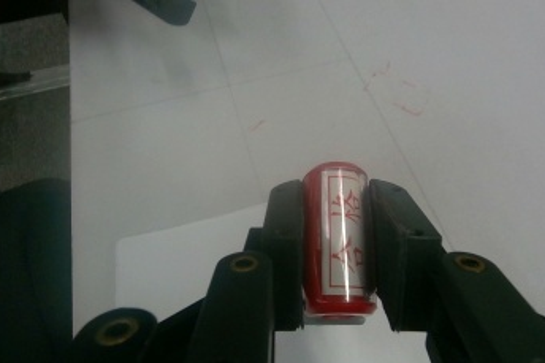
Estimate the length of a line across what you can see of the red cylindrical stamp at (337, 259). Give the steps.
Actual size ≈ 4.4 cm
Opposite edges: (331, 162), (341, 317)
Size in the image = √((341 − 331)² + (317 − 162)²) = 155 px
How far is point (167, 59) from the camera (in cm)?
25.1
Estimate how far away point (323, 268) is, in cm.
8.8
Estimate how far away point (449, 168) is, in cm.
21.2
